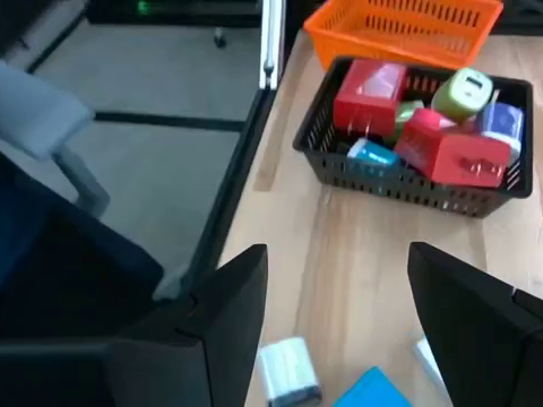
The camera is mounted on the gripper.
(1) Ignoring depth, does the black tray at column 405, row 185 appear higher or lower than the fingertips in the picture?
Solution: Higher.
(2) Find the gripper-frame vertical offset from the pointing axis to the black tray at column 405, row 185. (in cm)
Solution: Down: 2.6 cm.
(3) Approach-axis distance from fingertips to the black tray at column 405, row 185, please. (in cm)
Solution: 15.2 cm.
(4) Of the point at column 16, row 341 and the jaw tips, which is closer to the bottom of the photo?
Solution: The point at column 16, row 341.
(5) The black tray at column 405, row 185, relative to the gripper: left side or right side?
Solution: Right.
